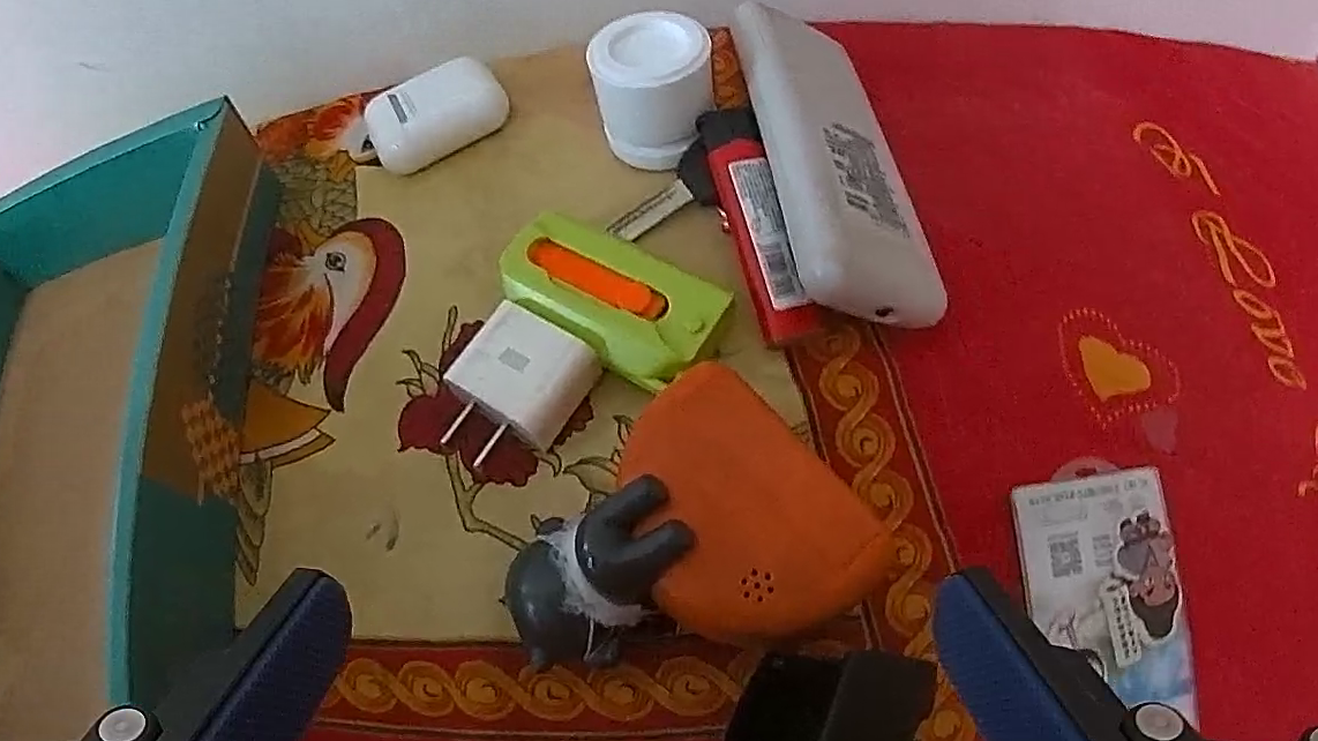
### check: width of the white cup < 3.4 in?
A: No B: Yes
B

